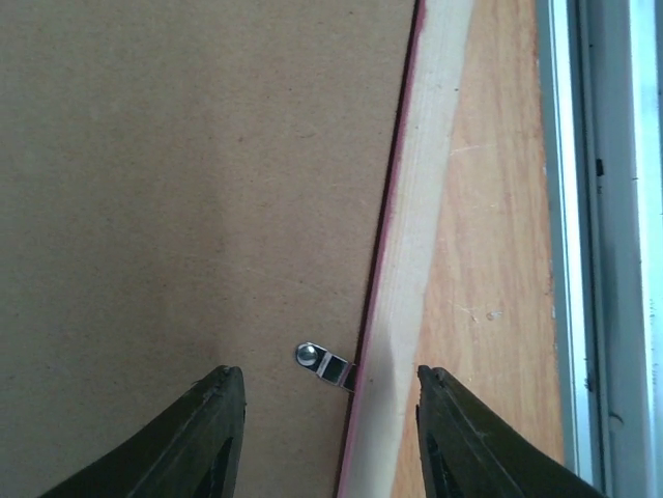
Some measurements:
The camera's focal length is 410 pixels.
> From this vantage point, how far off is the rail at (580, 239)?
Its depth is about 15.4 cm.
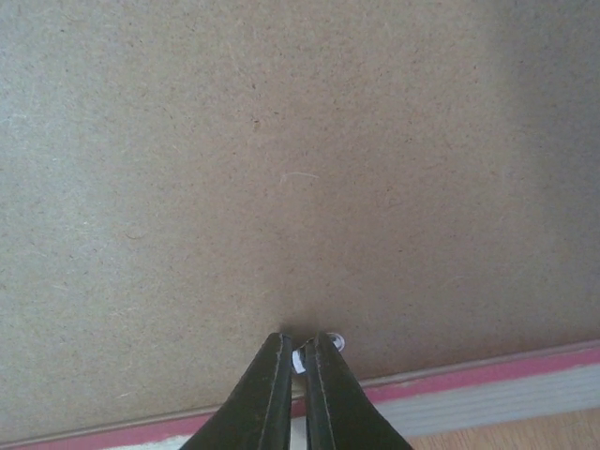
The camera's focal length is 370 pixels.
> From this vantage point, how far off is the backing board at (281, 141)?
Its depth is about 8.4 cm.
